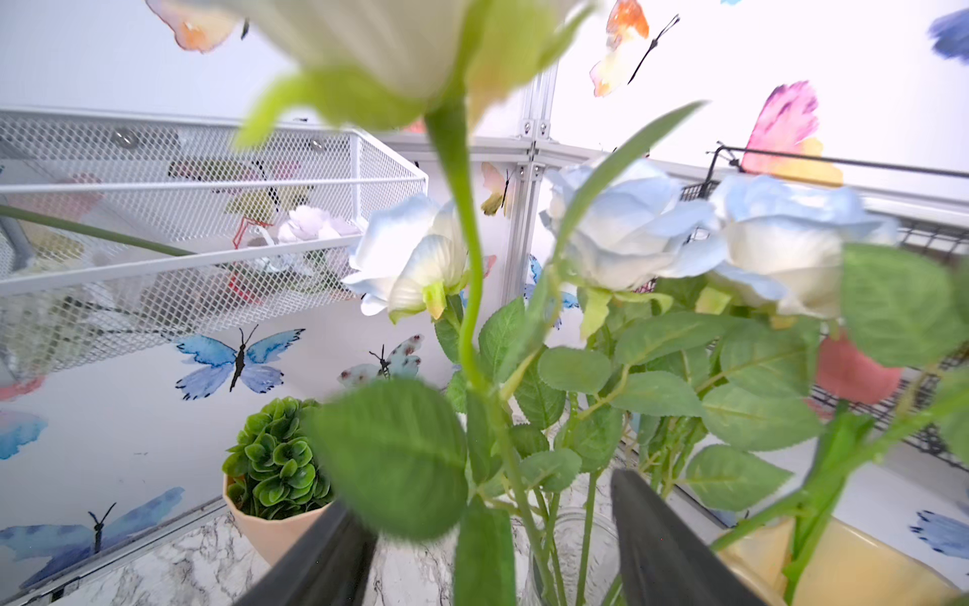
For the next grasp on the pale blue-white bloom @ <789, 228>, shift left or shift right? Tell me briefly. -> Right, judging by the image.
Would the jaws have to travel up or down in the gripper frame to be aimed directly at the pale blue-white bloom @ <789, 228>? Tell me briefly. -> Move up.
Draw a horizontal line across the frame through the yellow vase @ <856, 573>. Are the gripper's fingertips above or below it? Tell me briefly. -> In the frame, the gripper's fingertips are above the yellow vase @ <856, 573>.
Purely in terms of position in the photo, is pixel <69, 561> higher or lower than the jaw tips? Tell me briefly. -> In the photo, pixel <69, 561> appears lower than the jaw tips.
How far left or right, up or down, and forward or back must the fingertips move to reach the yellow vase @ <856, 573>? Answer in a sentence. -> Head 8.9 inches to the right, 5.7 inches down and 2.2 inches forward.
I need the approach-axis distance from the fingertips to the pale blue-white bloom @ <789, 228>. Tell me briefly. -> 2.7 inches.
